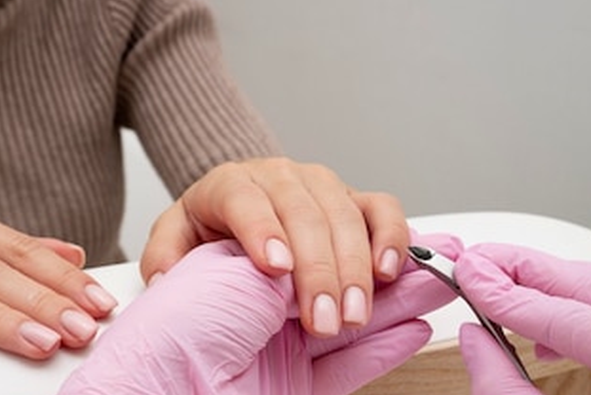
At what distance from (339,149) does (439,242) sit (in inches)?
50.9

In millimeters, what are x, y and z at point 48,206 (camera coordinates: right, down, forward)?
(-251, 8, 1125)

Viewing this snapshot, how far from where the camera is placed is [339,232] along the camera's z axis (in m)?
0.64

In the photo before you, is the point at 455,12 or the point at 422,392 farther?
the point at 455,12

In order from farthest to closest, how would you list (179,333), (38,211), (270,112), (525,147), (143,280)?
(270,112) > (525,147) > (38,211) > (143,280) > (179,333)

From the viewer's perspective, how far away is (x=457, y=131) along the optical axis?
5.63ft

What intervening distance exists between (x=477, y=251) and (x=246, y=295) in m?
0.15

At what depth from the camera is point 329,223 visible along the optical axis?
652 mm

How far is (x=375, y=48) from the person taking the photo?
184 centimetres

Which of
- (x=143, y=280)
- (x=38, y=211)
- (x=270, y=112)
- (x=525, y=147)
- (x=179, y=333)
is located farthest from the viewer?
(x=270, y=112)

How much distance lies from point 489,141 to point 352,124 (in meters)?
0.33

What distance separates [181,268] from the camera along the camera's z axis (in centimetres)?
62

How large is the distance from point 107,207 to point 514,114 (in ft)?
2.24

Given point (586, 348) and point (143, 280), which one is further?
point (143, 280)

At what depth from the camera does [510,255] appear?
2.07ft

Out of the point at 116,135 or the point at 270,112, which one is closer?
the point at 116,135

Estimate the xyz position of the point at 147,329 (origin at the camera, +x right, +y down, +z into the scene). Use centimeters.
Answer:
(-7, 6, 54)

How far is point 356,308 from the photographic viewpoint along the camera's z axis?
1.93 ft

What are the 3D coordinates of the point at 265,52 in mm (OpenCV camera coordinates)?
(-58, -272, 2122)

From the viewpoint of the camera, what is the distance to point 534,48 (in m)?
1.58

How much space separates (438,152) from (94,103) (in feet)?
2.46

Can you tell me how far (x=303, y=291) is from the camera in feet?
1.94

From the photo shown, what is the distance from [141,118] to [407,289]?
545 millimetres
